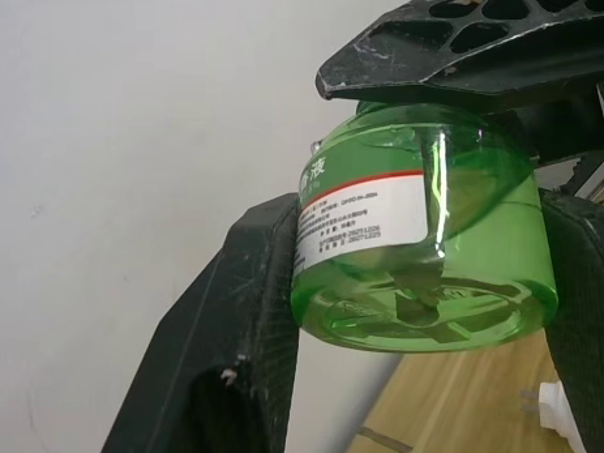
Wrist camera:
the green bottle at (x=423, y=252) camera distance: 2.7 in.
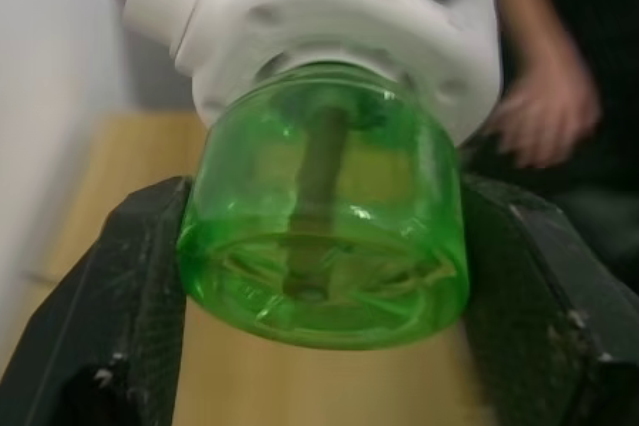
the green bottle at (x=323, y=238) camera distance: 2.8 in.
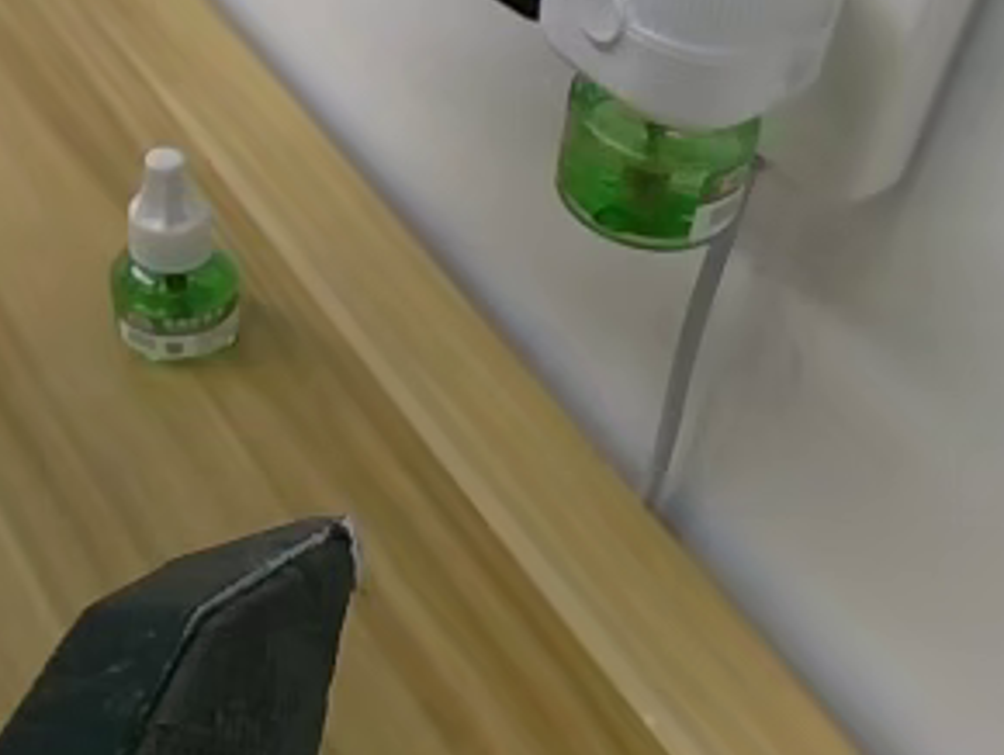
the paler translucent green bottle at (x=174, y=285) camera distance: 18.9 in.
